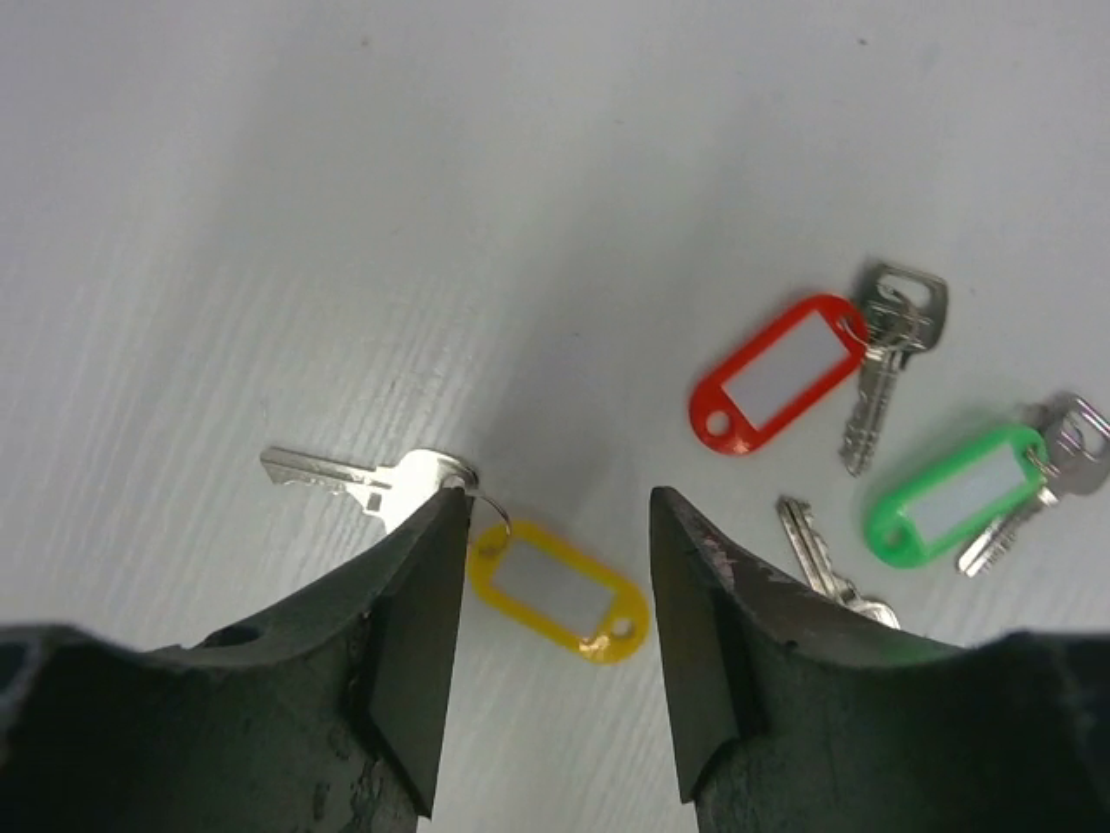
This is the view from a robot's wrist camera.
Suppose the image is cut down the middle and the two halves trade places. Would the green-tagged key at column 992, row 476 then sit in the right-hand half?

No

Measuring horizontal pixel position from the image's left edge, is the yellow tag at column 621, row 629 nearer to that edge than the red-tagged key at column 810, row 347?

Yes

If you nudge a selection box from the red-tagged key at column 810, row 347 to the yellow tag at column 621, row 629 on this image using arrow keys, do you press left or right?

Left

If you counted objects on each side of the photo's vertical midline, which side's count, right or left, would leave out the green-tagged key at column 992, row 476?

Left

